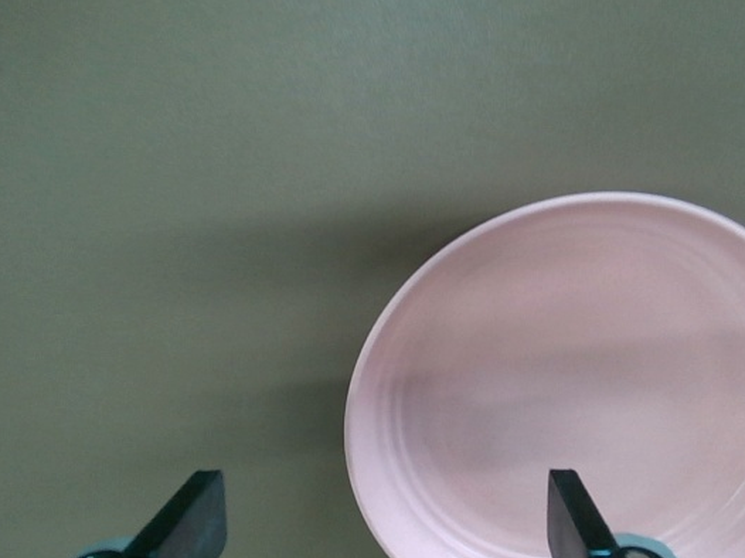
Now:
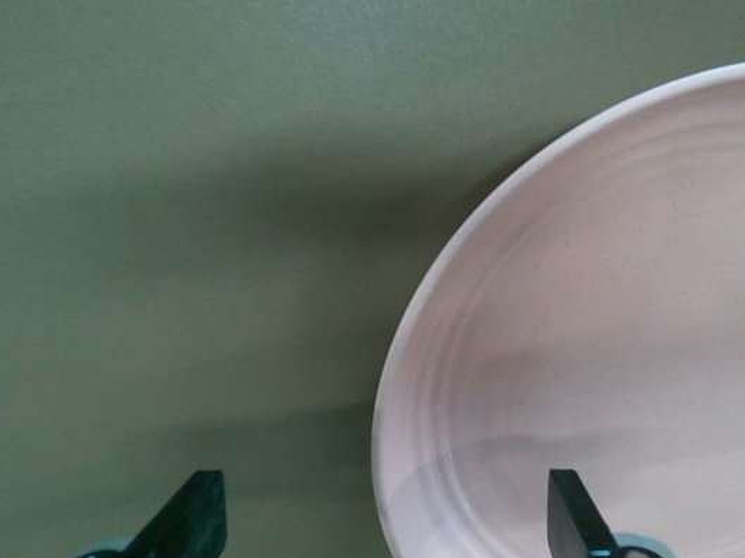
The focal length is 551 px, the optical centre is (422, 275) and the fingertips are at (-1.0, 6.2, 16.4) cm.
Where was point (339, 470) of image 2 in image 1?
[315, 437]
